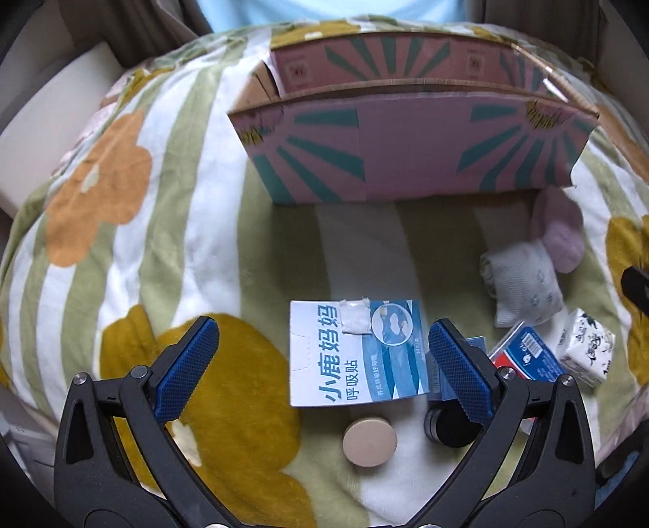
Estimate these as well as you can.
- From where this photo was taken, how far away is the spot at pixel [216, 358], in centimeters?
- Looks like 16.8 cm.
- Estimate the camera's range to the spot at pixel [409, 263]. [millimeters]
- The camera is 190 mm from the spot at pixel [409, 263].
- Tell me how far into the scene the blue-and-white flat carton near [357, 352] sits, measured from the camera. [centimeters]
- Roughly 13.8 cm.
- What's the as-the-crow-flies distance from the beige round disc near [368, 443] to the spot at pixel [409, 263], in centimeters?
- About 13.6 cm, straight-line.
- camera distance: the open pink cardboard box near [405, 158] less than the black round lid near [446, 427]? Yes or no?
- no
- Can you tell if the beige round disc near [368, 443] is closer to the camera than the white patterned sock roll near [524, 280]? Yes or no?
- yes
